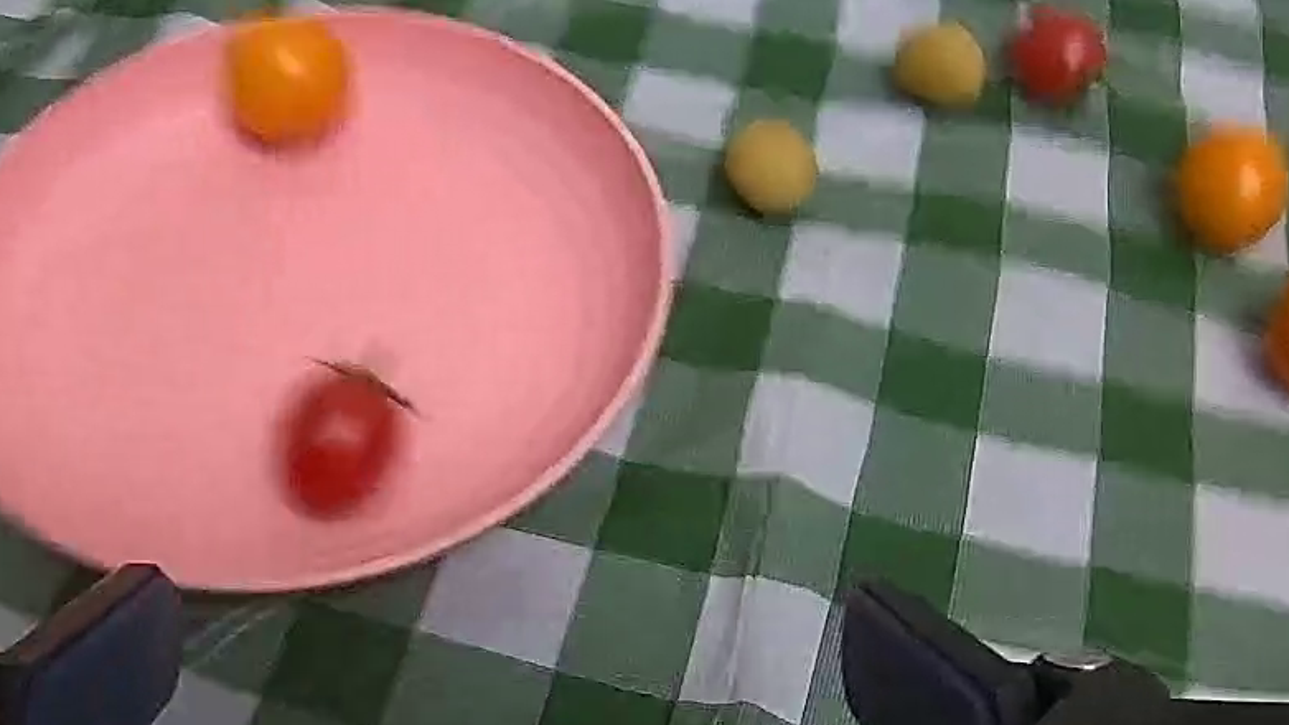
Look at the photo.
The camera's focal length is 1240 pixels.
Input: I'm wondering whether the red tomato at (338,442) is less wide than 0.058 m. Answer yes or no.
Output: Yes
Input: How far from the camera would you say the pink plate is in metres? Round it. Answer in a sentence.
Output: I'd say 0.33 m.
